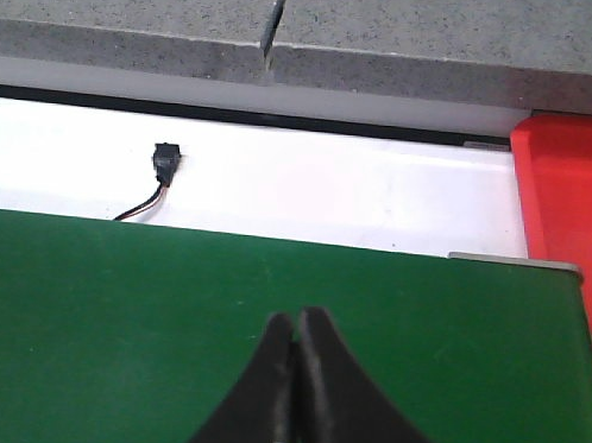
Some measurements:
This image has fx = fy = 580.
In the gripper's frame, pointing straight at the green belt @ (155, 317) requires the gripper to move down.
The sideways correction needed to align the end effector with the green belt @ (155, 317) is 8.2 centimeters to the left.
